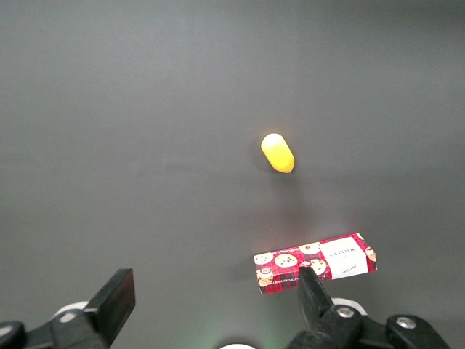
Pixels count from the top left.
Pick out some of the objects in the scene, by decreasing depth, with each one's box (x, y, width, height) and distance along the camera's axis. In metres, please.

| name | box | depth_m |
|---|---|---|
| red patterned box | [254, 233, 123, 61] | 0.560 |
| yellow plastic capsule | [261, 134, 34, 39] | 0.539 |

